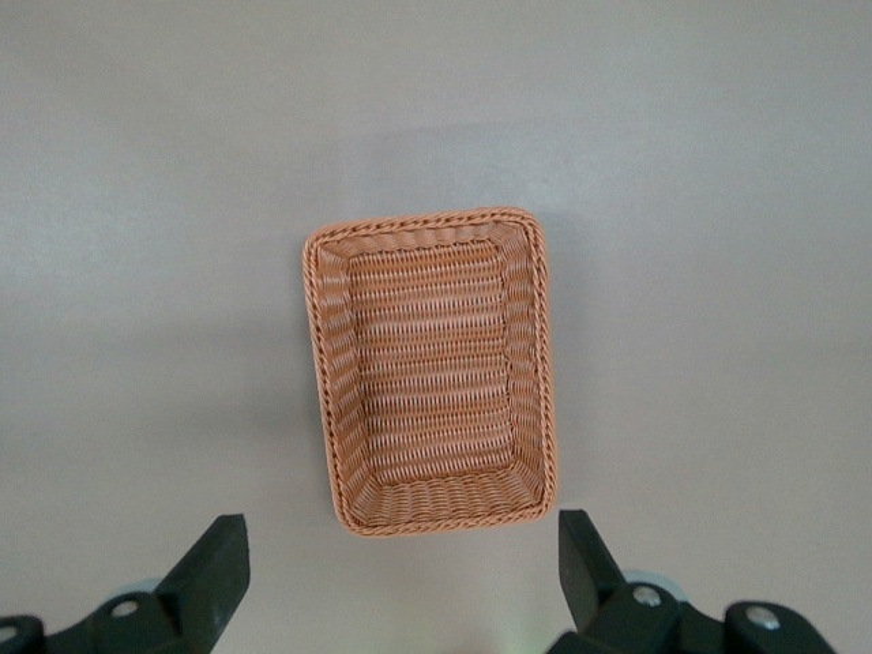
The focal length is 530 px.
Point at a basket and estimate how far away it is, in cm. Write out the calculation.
Pixel: (428, 305)
Opposite edges: (420, 216), (450, 529)
Apparent size = √((450 − 420)² + (529 − 216)²) = 314 px
Actual size ≈ 34.0 cm
Distance = focal length × actual size ÷ apparent size = 530 × 34.0 ÷ 314 = 57.4 cm
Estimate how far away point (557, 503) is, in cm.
64.4
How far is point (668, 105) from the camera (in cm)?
56.7
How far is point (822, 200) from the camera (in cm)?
58.6
